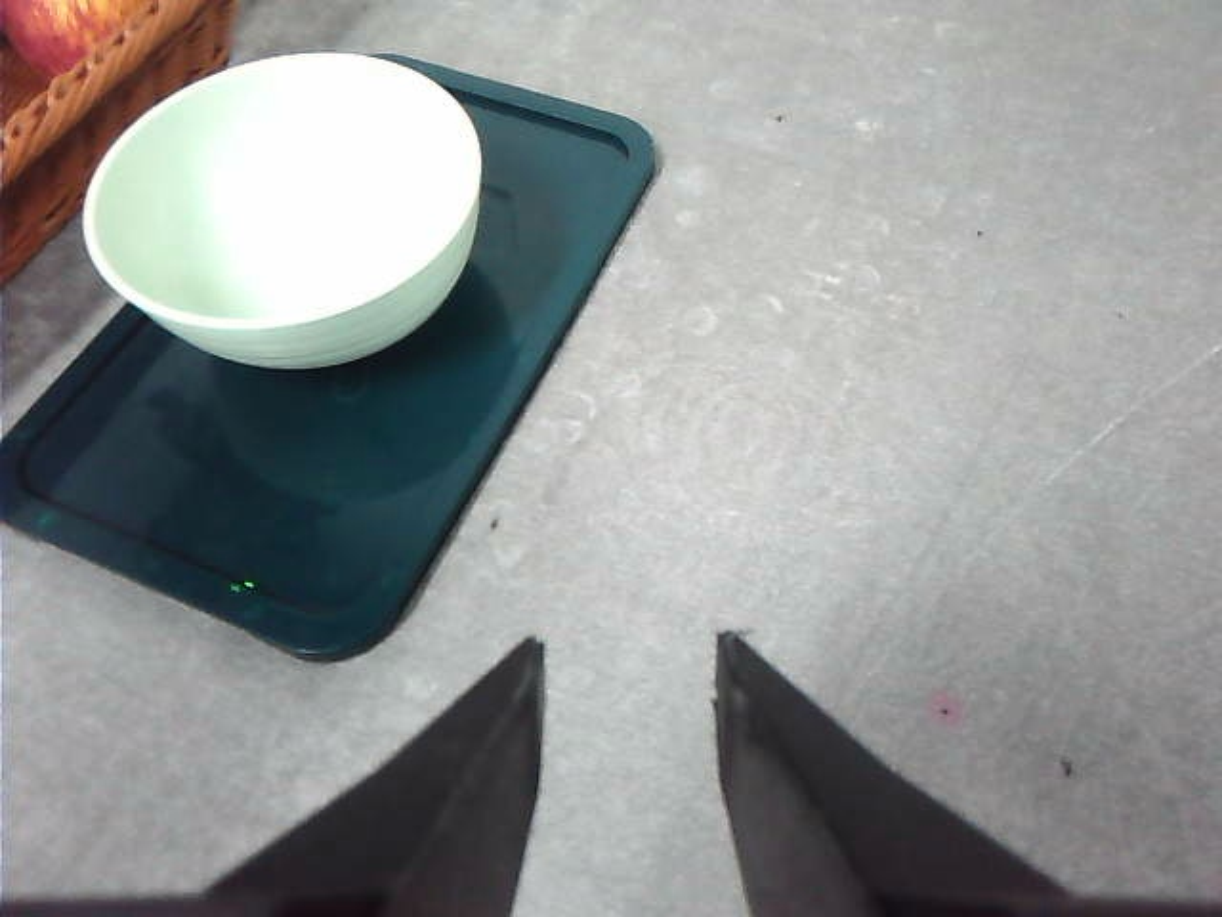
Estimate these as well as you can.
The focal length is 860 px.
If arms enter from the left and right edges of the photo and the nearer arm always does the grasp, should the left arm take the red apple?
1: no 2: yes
2
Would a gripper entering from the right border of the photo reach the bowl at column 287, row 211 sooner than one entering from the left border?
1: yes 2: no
2
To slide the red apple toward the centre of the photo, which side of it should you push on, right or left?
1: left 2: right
1
